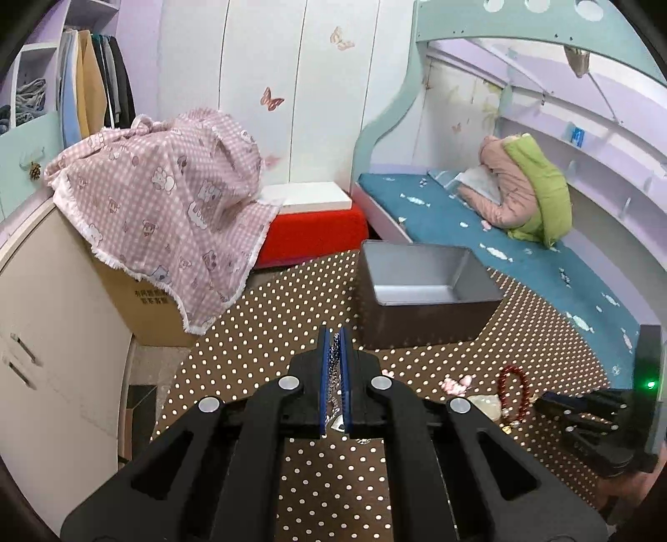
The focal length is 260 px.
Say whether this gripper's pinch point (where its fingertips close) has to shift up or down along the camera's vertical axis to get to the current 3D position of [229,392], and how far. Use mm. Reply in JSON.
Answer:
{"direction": "down", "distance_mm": 76}

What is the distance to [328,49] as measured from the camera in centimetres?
97.9

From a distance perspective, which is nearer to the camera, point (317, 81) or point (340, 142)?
point (317, 81)

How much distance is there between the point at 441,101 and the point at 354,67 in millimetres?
626

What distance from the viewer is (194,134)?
0.646 meters

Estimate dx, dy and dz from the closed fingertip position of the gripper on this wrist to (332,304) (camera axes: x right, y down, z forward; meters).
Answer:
(-0.001, 0.006, 0.164)

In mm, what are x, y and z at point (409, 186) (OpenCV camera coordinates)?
(446, -483, 1417)

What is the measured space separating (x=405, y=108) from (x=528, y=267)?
3.669 feet

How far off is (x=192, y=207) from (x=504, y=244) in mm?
1288

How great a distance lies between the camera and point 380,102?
1247mm

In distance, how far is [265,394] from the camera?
69 mm

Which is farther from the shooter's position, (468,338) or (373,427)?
(468,338)

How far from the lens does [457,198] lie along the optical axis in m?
1.385

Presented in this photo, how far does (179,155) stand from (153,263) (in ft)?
1.102

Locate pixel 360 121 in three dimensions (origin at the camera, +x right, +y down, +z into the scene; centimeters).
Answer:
(15.7, -84.7, 130.2)

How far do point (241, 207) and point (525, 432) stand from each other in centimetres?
120.0

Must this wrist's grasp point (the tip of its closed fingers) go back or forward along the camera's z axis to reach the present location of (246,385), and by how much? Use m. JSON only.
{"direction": "forward", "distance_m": 0.074}

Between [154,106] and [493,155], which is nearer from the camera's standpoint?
[154,106]

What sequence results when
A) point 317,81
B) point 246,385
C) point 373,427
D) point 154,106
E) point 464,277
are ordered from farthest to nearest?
1. point 317,81
2. point 154,106
3. point 464,277
4. point 246,385
5. point 373,427

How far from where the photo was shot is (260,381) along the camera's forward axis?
20.9cm

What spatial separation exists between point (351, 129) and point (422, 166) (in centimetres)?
58.3

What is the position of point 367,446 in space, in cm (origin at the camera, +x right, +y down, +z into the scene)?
(2.7, 14.4, 17.0)

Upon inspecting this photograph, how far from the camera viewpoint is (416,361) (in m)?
0.241

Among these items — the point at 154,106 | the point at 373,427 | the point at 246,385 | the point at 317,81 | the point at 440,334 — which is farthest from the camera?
the point at 317,81

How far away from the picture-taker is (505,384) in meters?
0.211

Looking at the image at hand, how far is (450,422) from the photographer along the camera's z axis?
5.6cm

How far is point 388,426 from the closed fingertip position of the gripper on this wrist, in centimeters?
7.4
